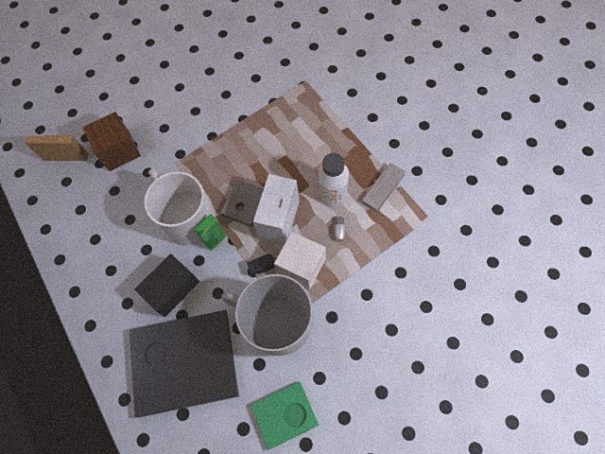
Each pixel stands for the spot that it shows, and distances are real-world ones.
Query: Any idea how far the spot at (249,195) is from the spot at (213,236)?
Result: 3.6 in
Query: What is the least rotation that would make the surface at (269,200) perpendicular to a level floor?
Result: 90°
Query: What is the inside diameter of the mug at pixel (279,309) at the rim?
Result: 3.6 in
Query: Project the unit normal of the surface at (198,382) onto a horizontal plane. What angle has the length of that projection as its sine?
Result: 0°
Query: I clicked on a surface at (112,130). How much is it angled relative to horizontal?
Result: 0°
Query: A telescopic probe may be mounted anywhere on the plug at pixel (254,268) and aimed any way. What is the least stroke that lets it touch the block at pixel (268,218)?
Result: 0.9 in
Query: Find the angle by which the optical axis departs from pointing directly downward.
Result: 22°
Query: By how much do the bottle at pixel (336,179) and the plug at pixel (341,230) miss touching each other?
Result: 0.8 in
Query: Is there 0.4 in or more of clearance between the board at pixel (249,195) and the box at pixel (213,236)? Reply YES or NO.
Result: YES
